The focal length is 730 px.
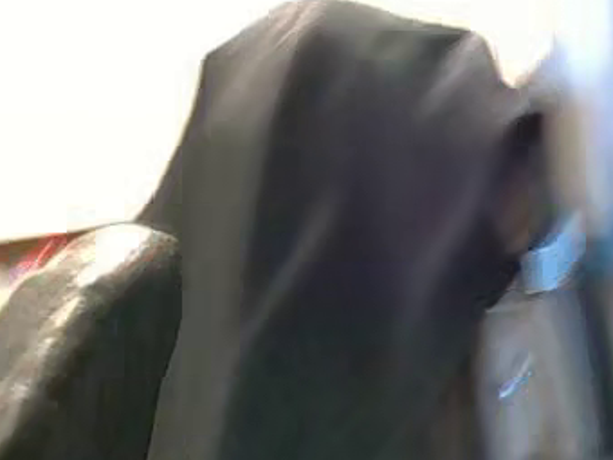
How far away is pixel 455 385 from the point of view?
0.877ft

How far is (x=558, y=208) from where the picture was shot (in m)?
0.256

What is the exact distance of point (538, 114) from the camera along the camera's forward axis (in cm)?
25.8

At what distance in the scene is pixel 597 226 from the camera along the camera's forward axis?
24.9 centimetres

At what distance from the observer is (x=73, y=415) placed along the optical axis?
0.069 meters

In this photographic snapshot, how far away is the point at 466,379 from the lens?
0.874ft

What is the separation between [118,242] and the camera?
0.088 m

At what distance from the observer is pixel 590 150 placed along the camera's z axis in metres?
0.252
